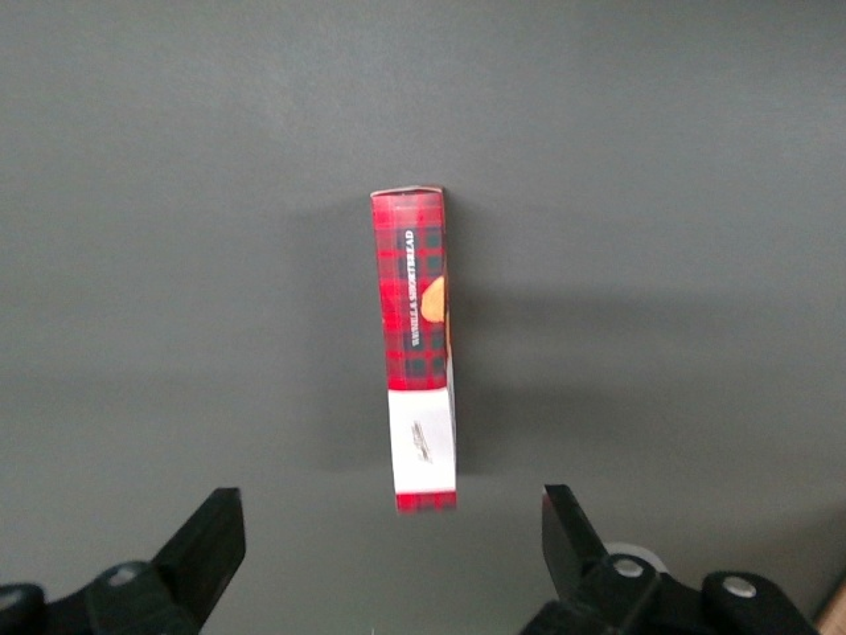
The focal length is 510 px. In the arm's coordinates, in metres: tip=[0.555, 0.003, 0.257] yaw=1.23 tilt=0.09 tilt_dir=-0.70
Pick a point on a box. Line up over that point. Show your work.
Box: pixel (410, 221)
Spot straight below the gripper: (412, 347)
Error right in the image ≈ -0.001 m
Error up in the image ≈ 0.076 m
Image right, in the arm's axes = (cos(yaw), sin(yaw)) = (cos(1.23), sin(1.23)) = (0.334, 0.942)
Image up, in the arm's axes = (-sin(yaw), cos(yaw)) = (-0.942, 0.334)
Move = error right × image right + error up × image up = -0.001 × (0.334, 0.942) + 0.076 × (-0.942, 0.334) = (-0.072, 0.024) m
Target = tip + move = (0.555, 0.003) + (-0.072, 0.024) = (0.483, 0.027) m
Length of the move = √((-0.072)² + 0.024²) = 0.076 m
Lined up already (within 0.02 m)? 0.076 ≥ 0.02, so no
